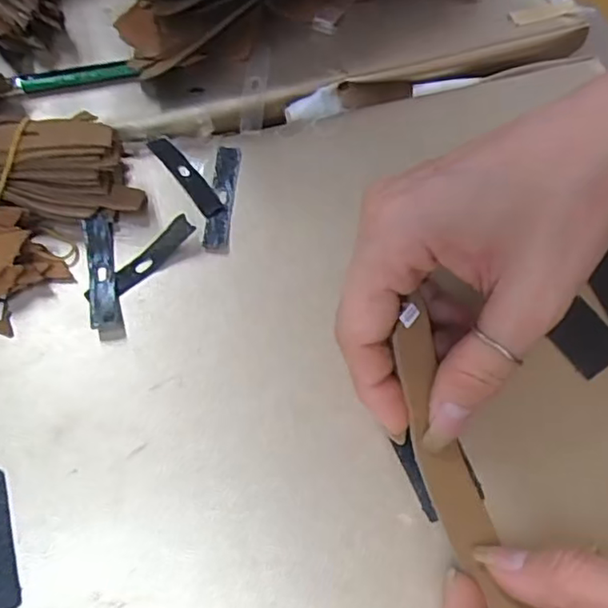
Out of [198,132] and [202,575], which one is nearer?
[202,575]

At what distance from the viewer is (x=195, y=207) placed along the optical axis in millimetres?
269

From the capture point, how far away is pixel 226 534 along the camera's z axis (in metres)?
0.214

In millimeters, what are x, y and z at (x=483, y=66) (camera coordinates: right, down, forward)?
(91, -120, 309)

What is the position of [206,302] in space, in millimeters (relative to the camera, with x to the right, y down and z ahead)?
(-40, -1, 250)

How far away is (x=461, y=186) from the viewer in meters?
0.186

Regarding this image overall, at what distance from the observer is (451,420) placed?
0.695 feet

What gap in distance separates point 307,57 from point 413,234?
16.4 cm

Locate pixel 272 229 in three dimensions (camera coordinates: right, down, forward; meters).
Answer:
(-0.014, -0.033, 0.267)

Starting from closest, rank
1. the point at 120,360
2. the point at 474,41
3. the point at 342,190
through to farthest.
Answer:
the point at 120,360 < the point at 342,190 < the point at 474,41

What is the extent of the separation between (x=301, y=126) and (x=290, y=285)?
8.6 cm

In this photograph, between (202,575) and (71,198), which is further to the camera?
(71,198)

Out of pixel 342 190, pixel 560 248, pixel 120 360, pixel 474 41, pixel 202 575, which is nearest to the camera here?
pixel 560 248

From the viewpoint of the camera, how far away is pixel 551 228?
182mm

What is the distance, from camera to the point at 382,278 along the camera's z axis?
0.630ft

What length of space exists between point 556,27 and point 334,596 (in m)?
0.296

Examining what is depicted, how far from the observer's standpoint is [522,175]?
18.4 centimetres

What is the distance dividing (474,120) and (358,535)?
0.199m

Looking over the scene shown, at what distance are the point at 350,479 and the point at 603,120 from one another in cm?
14.6

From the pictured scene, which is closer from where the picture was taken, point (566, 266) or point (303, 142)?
point (566, 266)

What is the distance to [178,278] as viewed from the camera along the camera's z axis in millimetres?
255

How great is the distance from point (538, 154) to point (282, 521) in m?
0.149

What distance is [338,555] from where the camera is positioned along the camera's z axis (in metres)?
0.212
